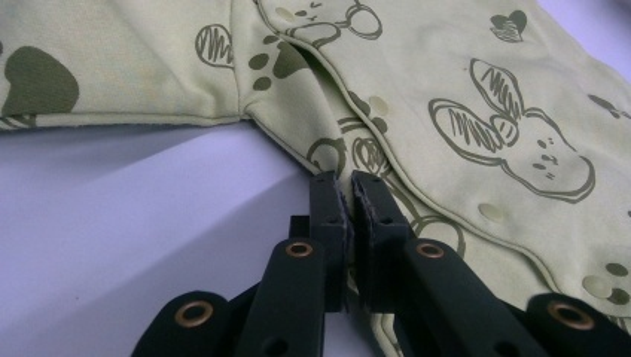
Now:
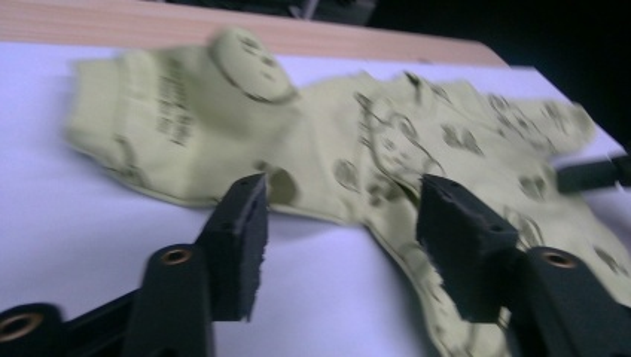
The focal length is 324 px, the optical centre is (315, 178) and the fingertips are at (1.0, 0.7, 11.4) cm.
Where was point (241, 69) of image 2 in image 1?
out of view
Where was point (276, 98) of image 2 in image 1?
out of view
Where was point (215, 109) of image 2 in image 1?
out of view
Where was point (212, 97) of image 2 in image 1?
out of view
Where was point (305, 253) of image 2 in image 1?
[151, 182]
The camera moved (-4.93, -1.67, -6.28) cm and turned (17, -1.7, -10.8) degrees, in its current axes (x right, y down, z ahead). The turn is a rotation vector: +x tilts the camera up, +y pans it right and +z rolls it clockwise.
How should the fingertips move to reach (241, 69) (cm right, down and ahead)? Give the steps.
Match in image 1: out of view, so can't triangulate
Depth ≈ 16.1 cm
Right of the camera = (x - centre x) · depth / focal length = (241 - 315) · 16.1 / 324 = -3.7 cm
Down from the camera = (y - centre y) · depth / focal length = (69 - 178) · 16.1 / 324 = -5.4 cm
Offset = (right, down, depth) - fingertips = (-3.7, -5.4, 16.1) - (1.0, 0.7, 11.4) = (-4.7, -6.1, 4.7) cm
Between the fingers? no
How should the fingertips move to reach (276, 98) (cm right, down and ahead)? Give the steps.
Match in image 1: out of view, so can't triangulate
Depth ≈ 16.5 cm
Right of the camera = (x - centre x) · depth / focal length = (276 - 315) · 16.5 / 324 = -2.0 cm
Down from the camera = (y - centre y) · depth / focal length = (98 - 178) · 16.5 / 324 = -4.1 cm
Offset = (right, down, depth) - fingertips = (-2.0, -4.1, 16.5) - (1.0, 0.7, 11.4) = (-3.0, -4.8, 5.1) cm
Between the fingers? no
